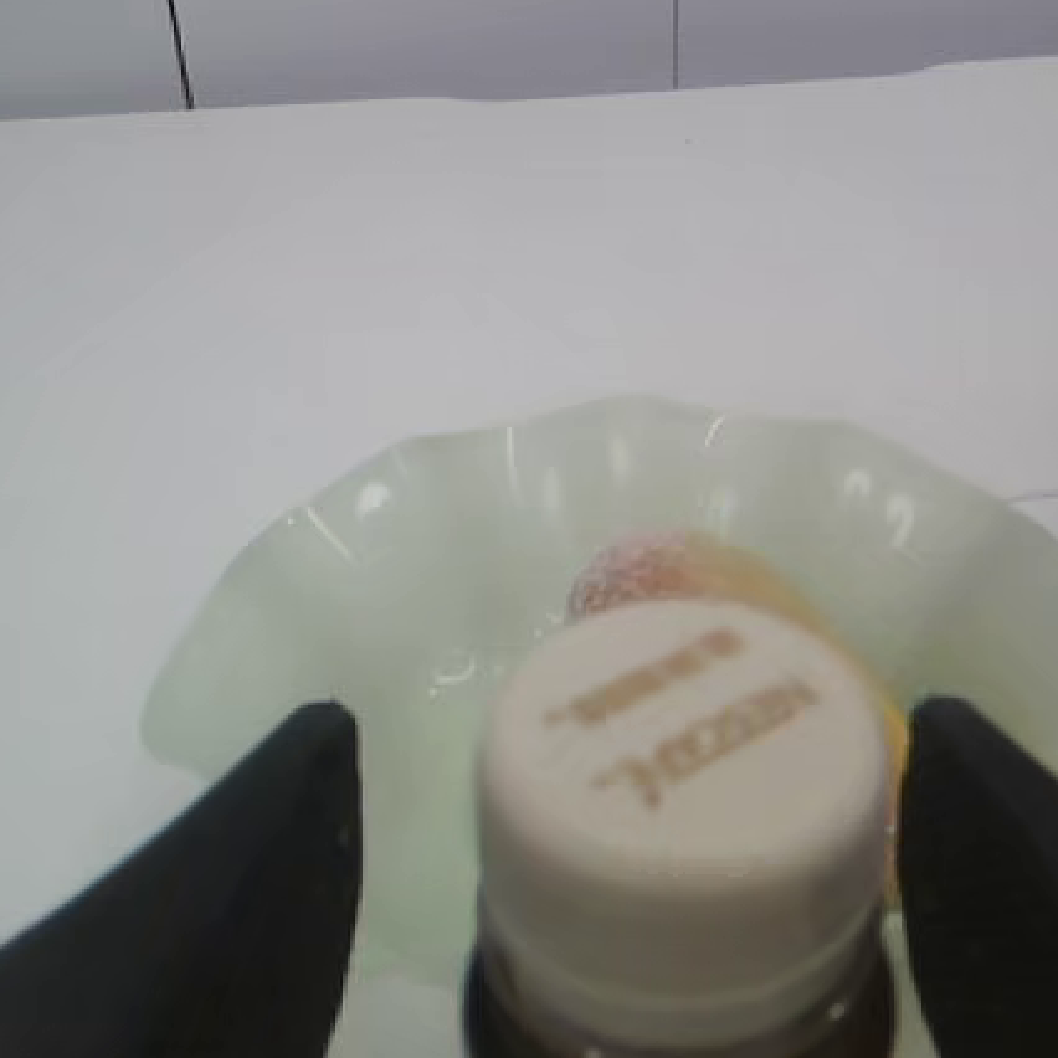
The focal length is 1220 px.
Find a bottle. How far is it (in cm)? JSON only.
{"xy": [686, 786], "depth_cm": 8.8}
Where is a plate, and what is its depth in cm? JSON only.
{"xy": [398, 592], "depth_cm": 33.7}
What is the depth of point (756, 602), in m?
0.274
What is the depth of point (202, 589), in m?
0.397
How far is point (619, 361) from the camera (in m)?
0.535
